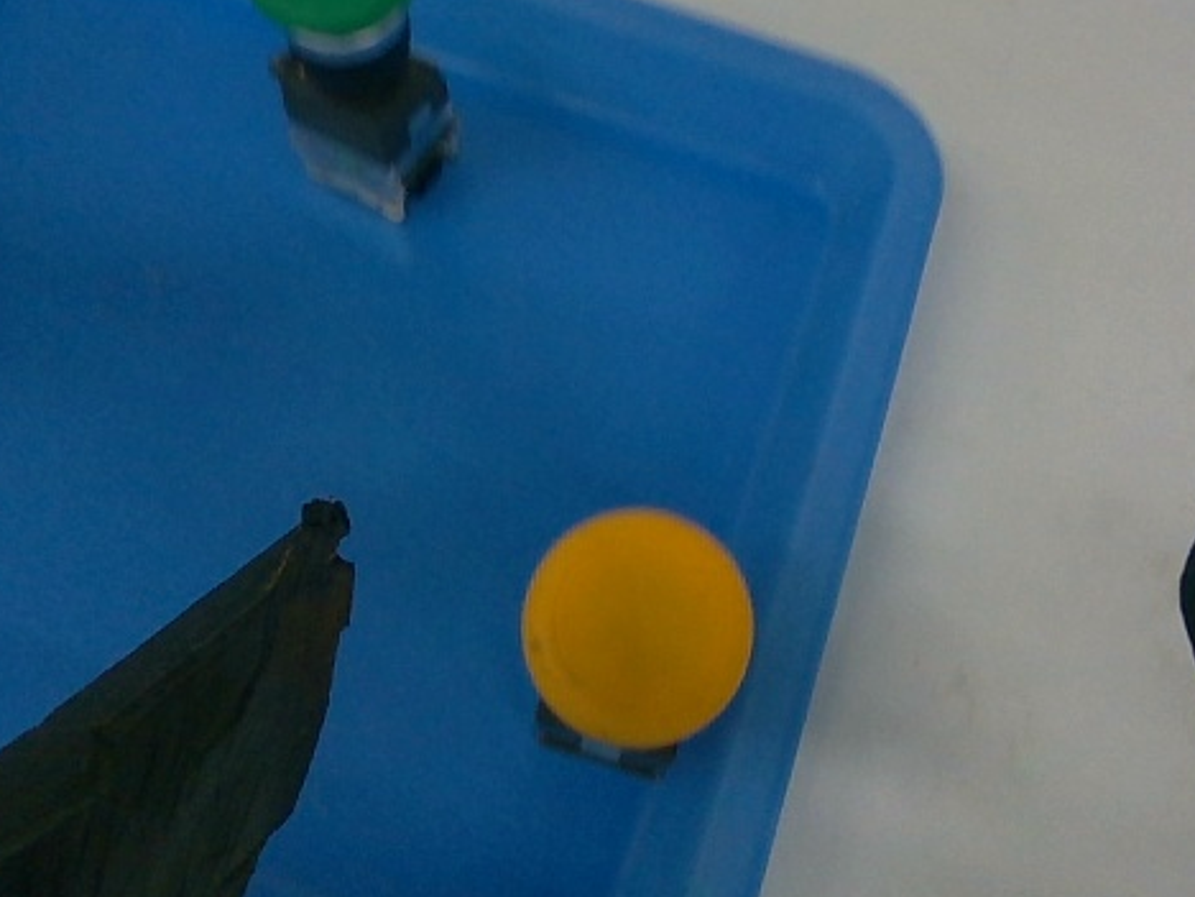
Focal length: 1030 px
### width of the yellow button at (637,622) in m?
0.037 m.

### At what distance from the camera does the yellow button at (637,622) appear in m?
0.168 m.

